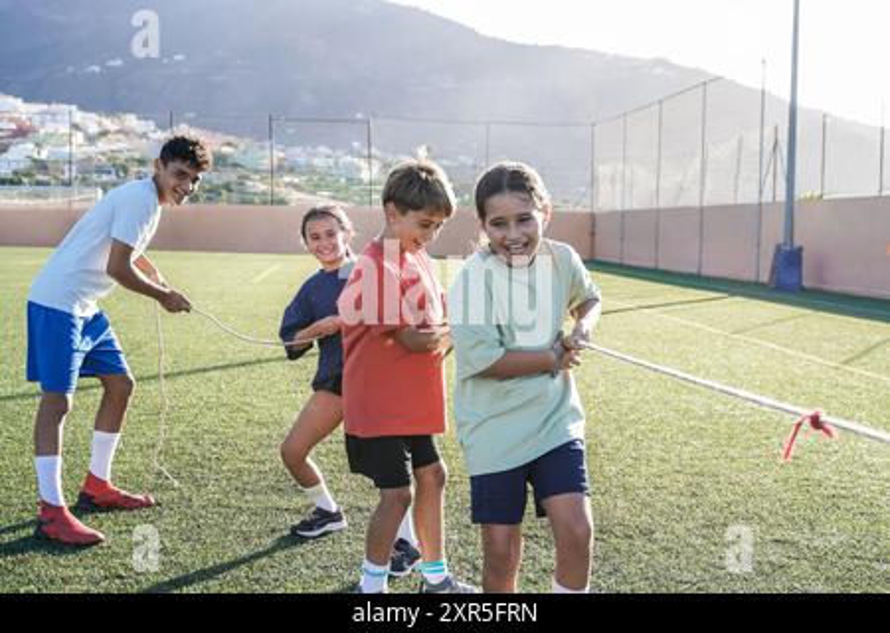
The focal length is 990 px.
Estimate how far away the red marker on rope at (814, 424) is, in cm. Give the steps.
Edge pixels: (782, 456), (834, 428)
Actual size: about 17.4 cm
Apparent size = sqrt((834 - 782)^2 + (456 - 428)^2) = 59 px
Distance from the camera = focal length * actual size / apparent size = 990 * 17.4 / 59 = 292.0 cm
